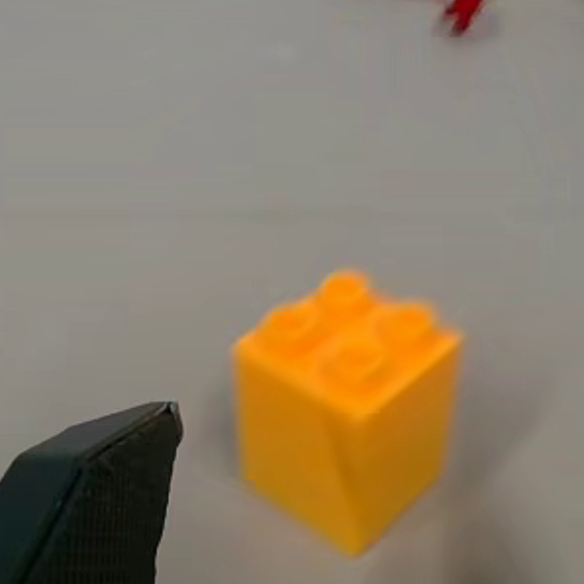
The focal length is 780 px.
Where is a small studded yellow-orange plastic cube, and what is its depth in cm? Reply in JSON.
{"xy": [347, 373], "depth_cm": 14.4}
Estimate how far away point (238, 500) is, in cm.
16.6
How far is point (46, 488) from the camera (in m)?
0.07
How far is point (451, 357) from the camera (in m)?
0.15
